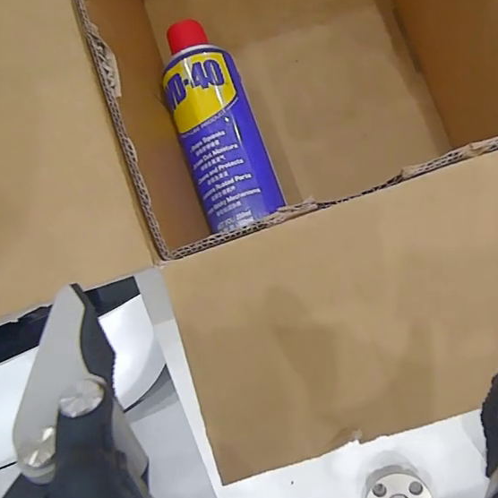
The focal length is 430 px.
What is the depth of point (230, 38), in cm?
39.6
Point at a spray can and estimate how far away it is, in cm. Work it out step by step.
Location: (204, 93)
Edges: (178, 135), (250, 110)
Span in pixels = sqrt((250 - 178)^2 + (135 - 110)^2) = 76 px
True span: about 6.0 cm
Distance from the camera = focal length * true span / span in pixels = 430 * 6.0 / 76 = 33.9 cm
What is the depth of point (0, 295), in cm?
22.8
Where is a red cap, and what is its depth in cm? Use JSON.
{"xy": [184, 34], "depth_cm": 34.8}
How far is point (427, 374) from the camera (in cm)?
21.3
